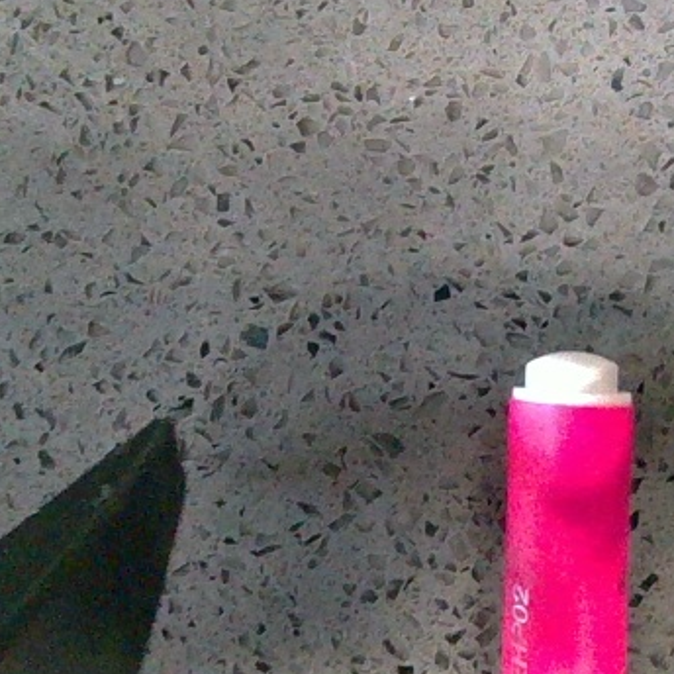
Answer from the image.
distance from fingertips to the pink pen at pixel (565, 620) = 0.024 metres
